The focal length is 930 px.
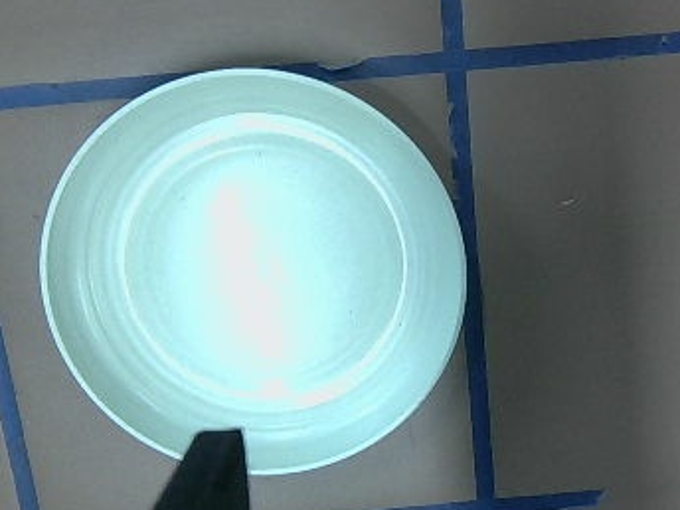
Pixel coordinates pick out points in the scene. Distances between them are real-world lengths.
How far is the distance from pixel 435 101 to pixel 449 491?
0.677ft

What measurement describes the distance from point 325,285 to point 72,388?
5.53 inches

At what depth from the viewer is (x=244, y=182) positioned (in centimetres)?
44.7

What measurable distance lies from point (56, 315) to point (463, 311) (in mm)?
191

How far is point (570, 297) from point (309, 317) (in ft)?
0.429

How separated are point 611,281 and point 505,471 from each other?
117 millimetres

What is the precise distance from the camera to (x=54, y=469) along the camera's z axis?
0.503 metres

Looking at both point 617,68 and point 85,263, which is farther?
point 85,263

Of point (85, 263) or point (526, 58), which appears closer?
point (526, 58)

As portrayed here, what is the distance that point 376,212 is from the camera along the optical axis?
44.5cm

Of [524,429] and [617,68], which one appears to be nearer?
[617,68]

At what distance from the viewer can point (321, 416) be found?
1.552 feet

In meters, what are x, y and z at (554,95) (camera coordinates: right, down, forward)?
(0.102, -0.076, 0.431)

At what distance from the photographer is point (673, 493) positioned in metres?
0.483

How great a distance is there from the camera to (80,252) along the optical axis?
1.488ft

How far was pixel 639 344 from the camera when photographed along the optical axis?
0.462m

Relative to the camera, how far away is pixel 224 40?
0.436 m

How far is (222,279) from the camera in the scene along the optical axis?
461 millimetres

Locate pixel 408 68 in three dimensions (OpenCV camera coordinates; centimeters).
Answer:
(3.2, -8.8, 43.3)

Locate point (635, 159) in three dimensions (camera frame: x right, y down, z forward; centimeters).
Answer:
(14.3, -4.7, 43.6)

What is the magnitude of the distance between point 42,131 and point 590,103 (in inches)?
10.21
